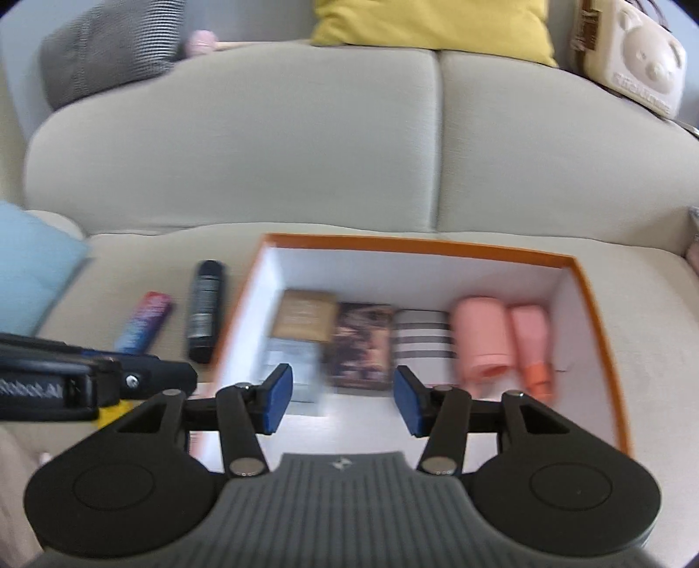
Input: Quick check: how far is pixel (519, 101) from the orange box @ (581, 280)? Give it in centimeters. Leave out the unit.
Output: 27.5
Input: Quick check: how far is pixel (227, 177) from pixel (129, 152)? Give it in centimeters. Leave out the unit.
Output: 20.3
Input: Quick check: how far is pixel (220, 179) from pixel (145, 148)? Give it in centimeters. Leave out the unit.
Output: 15.7
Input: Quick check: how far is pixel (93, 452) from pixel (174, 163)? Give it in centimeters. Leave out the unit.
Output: 47.1
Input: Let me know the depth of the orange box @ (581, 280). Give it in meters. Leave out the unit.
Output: 0.223
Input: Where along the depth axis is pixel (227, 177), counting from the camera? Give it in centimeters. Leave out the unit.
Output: 40.7
